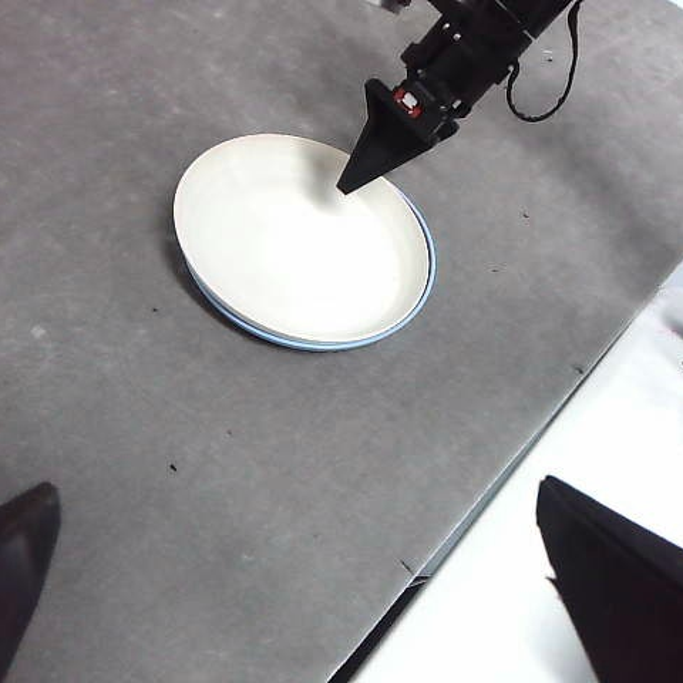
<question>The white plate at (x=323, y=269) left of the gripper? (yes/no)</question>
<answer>No.</answer>
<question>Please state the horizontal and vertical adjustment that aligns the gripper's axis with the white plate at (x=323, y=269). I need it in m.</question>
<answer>Right: 0.02 m; down: 0.05 m.</answer>
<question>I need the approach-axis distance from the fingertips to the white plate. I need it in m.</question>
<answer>0.39 m.</answer>
